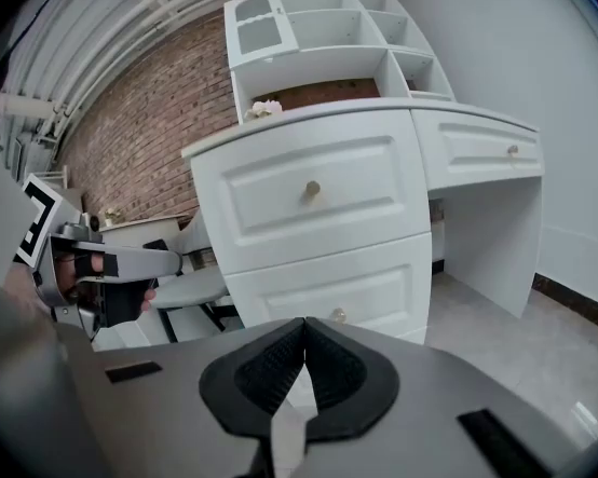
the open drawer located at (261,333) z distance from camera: Not found
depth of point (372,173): 22.8 centimeters
